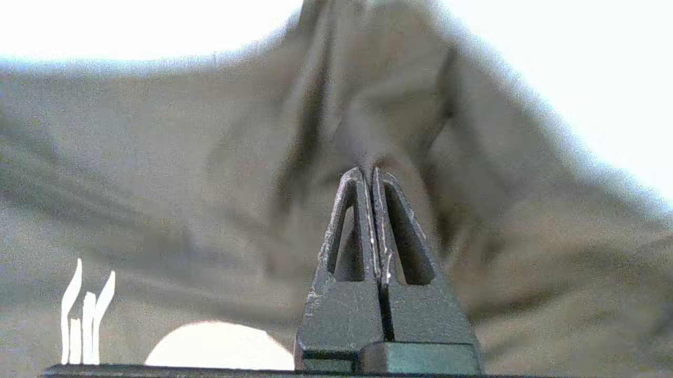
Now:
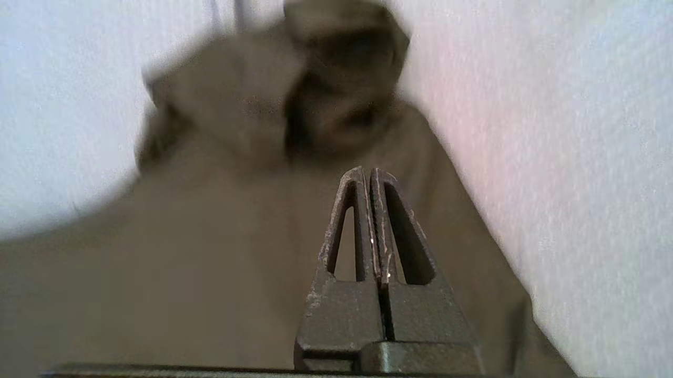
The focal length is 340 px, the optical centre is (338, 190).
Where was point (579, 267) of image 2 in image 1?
out of view
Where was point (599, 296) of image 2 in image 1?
out of view
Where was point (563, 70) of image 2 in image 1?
out of view
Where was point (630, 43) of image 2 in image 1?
out of view
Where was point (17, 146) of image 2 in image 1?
out of view
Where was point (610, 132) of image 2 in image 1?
out of view
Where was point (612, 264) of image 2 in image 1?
out of view
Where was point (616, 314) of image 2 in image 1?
out of view
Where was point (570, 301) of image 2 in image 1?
out of view
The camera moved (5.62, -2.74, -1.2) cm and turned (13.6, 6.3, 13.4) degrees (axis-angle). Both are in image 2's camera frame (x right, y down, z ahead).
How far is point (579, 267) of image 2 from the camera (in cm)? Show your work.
Match in image 1: out of view, so can't triangulate
Depth ≈ 18.0 cm
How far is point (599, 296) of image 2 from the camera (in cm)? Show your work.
Match in image 1: out of view, so can't triangulate
Depth ≈ 17.5 cm
